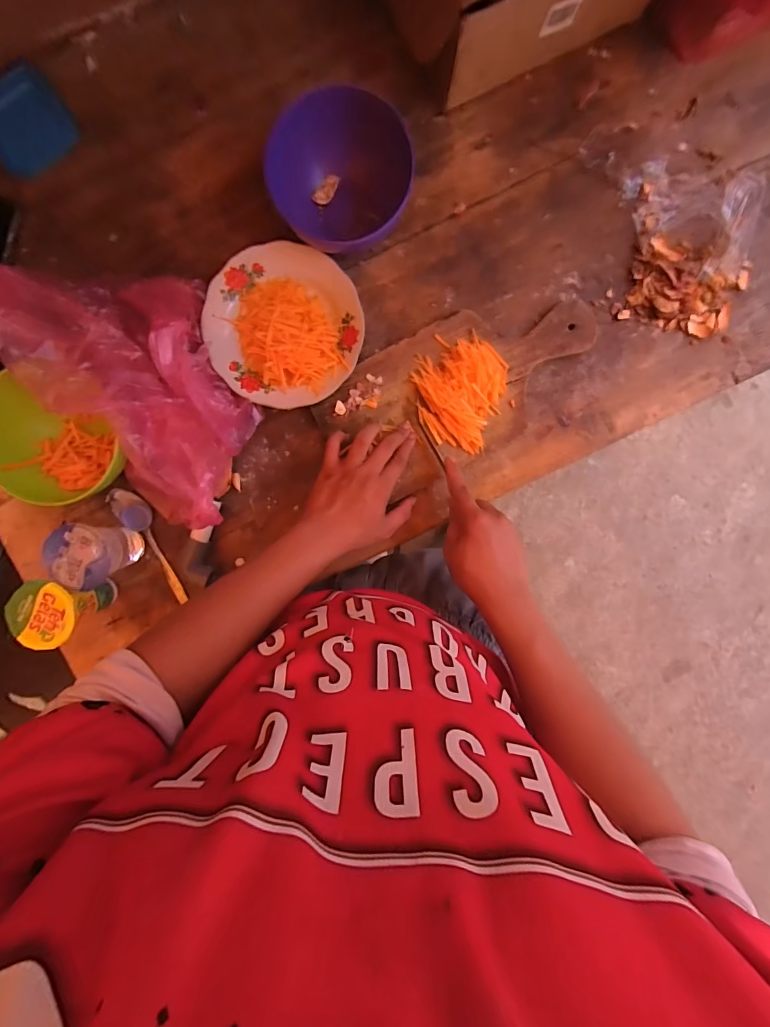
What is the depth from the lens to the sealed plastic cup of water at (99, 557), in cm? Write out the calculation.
Edge pixels: (42, 549), (143, 555)
Physical span parallel to the image plane ≈ 11.9 cm
Span in pixels = √((143 - 42)² + (555 - 549)²) = 101 px
Focal length ≈ 420 px
Distance = focal length × physical span / span in pixels = 420 × 11.9 / 101 = 49.5 cm
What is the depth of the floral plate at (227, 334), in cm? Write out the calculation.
Edge pixels: (283, 241), (283, 409)
Physical span parallel to the image plane ≈ 19.7 cm
Span in pixels = 409 - 241 = 168 px
Distance = focal length × physical span / span in pixels = 420 × 19.7 / 168 = 49.2 cm
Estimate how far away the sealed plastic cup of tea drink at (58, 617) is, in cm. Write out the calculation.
Edge pixels: (6, 603), (112, 603)
Physical span parallel to the image plane ≈ 12.5 cm
Span in pixels = 112 - 6 = 106 px
Distance = focal length × physical span / span in pixels = 420 × 12.5 / 106 = 49.5 cm
